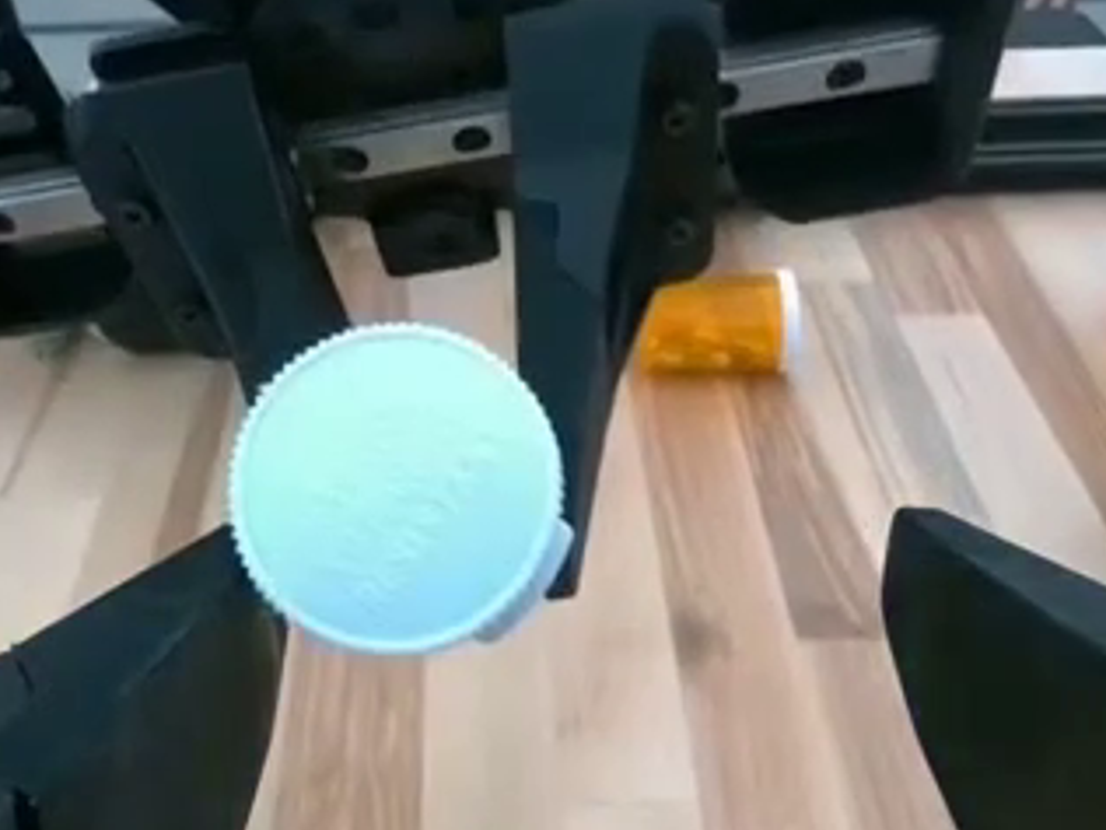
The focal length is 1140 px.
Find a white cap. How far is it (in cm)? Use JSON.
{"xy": [397, 464], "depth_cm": 9.0}
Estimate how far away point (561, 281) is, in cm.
15.0
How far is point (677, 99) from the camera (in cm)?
16.5
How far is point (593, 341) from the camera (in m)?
0.147
